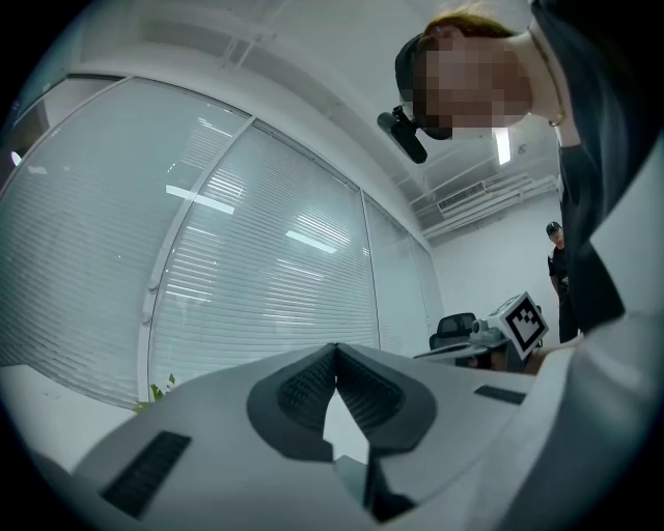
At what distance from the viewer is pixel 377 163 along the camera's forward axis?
2195mm

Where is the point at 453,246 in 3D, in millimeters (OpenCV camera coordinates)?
(2276, -354, 2497)

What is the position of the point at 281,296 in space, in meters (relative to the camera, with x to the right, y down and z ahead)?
(-0.202, 0.124, 0.600)

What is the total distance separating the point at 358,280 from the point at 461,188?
3051 mm

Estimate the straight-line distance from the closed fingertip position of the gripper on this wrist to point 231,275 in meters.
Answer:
0.53

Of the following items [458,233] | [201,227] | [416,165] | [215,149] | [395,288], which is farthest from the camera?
[458,233]

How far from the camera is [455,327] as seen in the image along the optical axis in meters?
0.96

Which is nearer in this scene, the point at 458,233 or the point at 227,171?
the point at 227,171

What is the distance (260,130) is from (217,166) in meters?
0.54

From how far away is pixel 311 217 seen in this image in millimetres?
854

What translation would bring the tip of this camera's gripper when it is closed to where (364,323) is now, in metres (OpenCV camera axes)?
(0.178, 0.282, 0.754)

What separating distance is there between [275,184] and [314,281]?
1.831 feet

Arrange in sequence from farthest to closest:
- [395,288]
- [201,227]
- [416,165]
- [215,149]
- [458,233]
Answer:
[458,233]
[416,165]
[395,288]
[215,149]
[201,227]

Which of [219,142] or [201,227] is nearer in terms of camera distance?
[201,227]

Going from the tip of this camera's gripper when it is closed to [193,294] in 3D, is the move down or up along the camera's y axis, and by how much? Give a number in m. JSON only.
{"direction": "down", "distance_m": 0.038}

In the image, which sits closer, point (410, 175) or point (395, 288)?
point (395, 288)

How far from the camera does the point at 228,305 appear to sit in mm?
460

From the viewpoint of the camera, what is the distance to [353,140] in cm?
187.4

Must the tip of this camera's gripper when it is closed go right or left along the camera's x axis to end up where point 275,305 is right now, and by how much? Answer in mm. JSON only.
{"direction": "left", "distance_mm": 227}

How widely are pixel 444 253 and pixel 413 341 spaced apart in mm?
2157

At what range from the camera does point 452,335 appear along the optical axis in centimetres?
95.7

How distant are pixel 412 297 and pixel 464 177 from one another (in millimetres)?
2520

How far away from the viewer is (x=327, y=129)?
1436 millimetres

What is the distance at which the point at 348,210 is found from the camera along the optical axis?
114.0cm

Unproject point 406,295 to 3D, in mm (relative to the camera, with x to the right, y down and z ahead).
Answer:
(675, 275, 1344)

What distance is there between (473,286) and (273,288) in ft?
9.76

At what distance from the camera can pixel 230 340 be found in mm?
427
